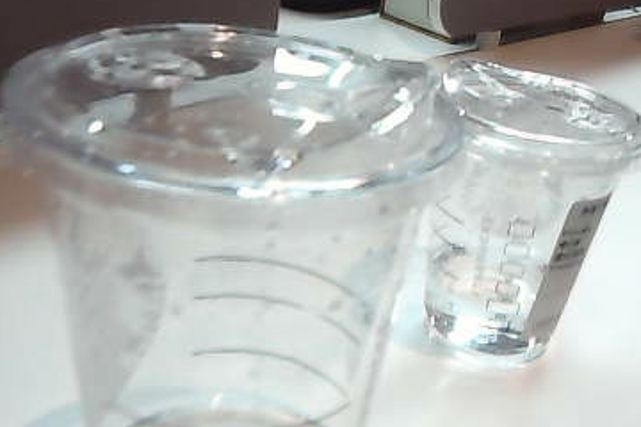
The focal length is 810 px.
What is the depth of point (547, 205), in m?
0.319
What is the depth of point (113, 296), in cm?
16.4
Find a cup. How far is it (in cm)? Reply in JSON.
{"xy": [549, 145], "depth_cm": 30.3}
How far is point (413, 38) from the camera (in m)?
0.827
